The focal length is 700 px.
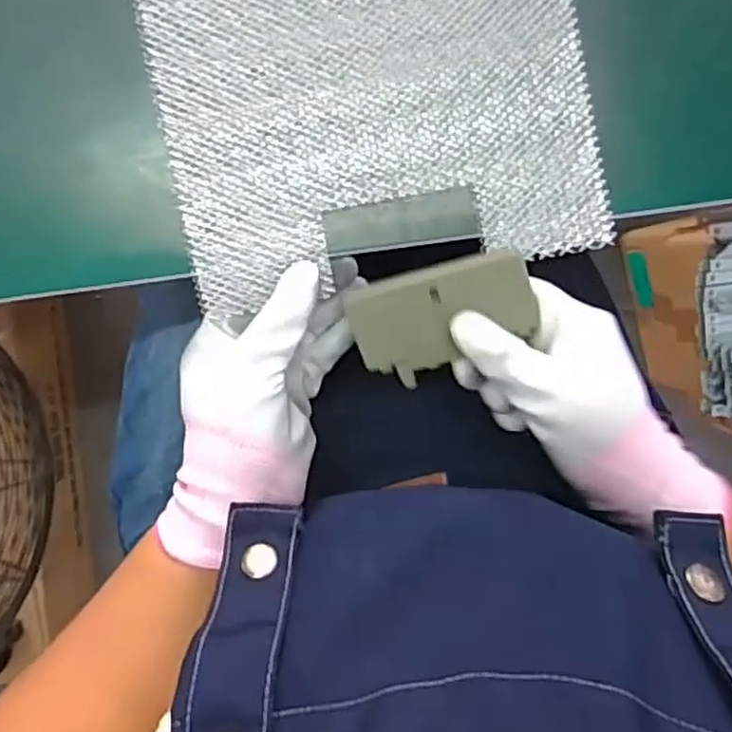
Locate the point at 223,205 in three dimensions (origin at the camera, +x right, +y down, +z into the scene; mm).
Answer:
(-66, -76, 320)

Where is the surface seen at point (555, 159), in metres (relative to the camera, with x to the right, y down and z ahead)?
(0.093, -0.101, 0.328)

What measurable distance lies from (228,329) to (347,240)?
7.2 cm

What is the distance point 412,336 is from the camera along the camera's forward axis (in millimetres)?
334

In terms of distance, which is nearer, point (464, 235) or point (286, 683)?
point (286, 683)

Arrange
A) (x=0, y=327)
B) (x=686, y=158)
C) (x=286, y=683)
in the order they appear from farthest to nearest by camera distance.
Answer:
(x=0, y=327)
(x=686, y=158)
(x=286, y=683)

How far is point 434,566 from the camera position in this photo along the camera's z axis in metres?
0.277

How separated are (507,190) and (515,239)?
0.025m

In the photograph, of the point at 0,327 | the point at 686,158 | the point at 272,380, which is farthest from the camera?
the point at 0,327

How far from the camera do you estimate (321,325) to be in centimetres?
36.5

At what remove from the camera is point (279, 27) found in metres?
0.312

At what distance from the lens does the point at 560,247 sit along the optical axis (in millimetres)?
331

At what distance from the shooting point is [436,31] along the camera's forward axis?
1.047ft

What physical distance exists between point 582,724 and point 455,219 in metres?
0.212

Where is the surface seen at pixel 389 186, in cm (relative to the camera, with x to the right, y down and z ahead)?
(1.2, -8.7, 32.7)

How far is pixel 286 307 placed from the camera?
0.317 metres

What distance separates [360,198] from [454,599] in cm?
17.9

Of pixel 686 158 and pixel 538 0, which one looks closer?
pixel 538 0

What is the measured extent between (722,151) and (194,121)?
1.008ft

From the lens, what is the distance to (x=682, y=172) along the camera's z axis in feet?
1.354

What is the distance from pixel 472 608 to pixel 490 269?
0.142 meters

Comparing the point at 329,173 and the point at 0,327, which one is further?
the point at 0,327

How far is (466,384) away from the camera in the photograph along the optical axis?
340mm
